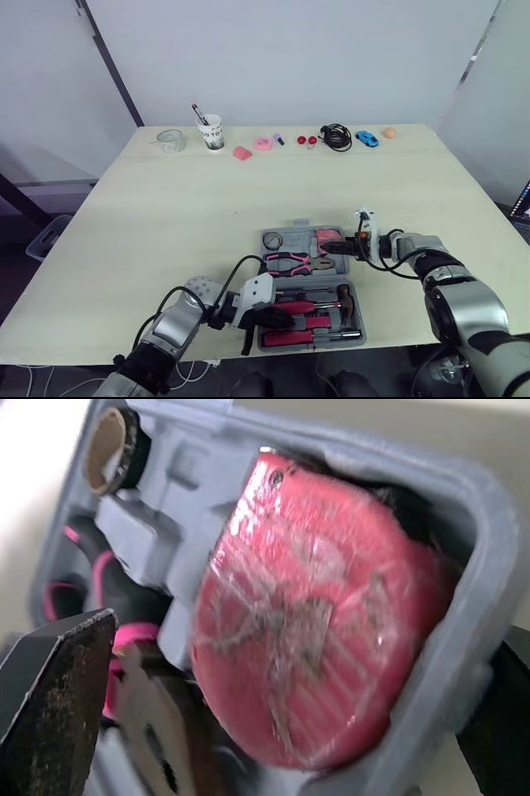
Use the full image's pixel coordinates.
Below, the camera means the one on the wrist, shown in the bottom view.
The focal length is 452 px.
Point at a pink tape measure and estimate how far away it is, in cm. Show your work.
Position in the image: (317, 630)
Edges: (248, 754), (369, 494)
Size in the image = √((369 - 248)² + (754 - 494)²) = 287 px
True size ≈ 5.8 cm
Depth = focal length · true size / size in the image = 452 · 5.8 / 287 = 9.1 cm
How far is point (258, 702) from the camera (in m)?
0.09
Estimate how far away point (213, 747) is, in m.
0.12
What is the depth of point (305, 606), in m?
0.09
